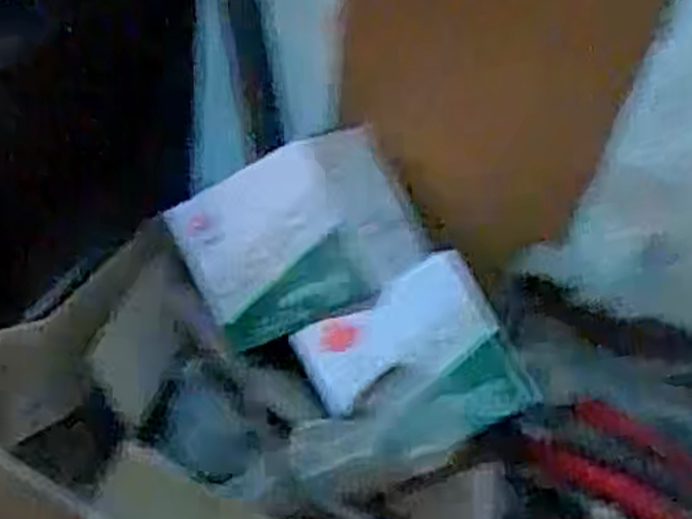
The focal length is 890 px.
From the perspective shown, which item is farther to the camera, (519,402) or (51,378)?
(519,402)

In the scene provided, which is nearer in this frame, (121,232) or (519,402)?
(121,232)

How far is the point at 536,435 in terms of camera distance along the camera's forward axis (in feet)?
4.163

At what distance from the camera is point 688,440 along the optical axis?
1265 millimetres

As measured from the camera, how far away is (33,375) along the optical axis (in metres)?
1.001

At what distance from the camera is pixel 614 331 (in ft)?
4.104

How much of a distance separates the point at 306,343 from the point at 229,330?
115 millimetres

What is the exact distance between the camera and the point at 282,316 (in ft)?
3.662

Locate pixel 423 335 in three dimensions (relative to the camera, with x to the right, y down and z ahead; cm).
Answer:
(9.4, 9.3, 110.0)

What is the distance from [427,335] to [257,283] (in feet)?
0.727

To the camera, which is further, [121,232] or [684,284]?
[684,284]

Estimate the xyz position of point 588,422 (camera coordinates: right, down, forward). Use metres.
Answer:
(0.338, 0.227, 1.270)

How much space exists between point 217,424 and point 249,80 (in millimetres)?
446

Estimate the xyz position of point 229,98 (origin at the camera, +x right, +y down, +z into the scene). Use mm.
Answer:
(-157, -217, 1183)

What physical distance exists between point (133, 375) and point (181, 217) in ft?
0.713

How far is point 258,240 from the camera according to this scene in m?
1.118

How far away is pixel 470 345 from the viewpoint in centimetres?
110.8

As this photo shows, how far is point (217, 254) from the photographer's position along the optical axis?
3.719 feet

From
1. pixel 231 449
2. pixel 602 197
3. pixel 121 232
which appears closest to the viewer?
pixel 121 232

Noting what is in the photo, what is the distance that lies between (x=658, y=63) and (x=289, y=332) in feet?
1.806

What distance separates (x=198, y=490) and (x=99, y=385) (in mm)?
179

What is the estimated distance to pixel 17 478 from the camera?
0.909 metres

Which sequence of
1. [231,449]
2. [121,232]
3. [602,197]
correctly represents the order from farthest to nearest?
[602,197], [231,449], [121,232]
